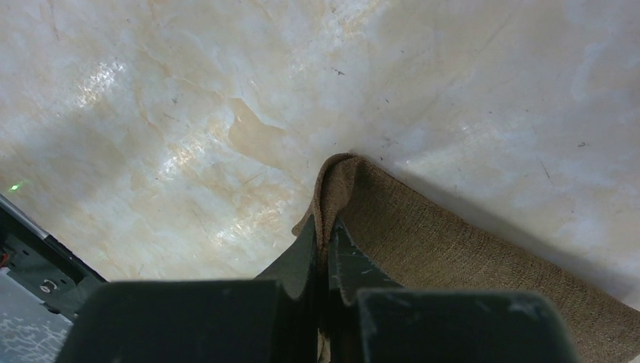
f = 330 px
### What's the 3D distance the spot at (490, 127) to the spot at (413, 91) in centimetres? A rough figure will do.
4 centimetres.

### What depth does the camera see the spot at (447, 255) at in centimetres? A rough figure will do.
17 centimetres.

### Give me the range from the camera to the spot at (413, 91). In centimetres, please. A rough figure will do.
13 centimetres.

### Is the spot at (39, 137) nearer the camera than the spot at (484, 136) is? Return a boolean.
False

### Not the pixel distance, the real one: how far is the spot at (484, 136) from the spot at (447, 255) in centimetres? A rough figure will do.
6 centimetres.

### Need depth of the spot at (490, 127) from the camera. In centimetres, please. A rough figure will do.
13 centimetres.

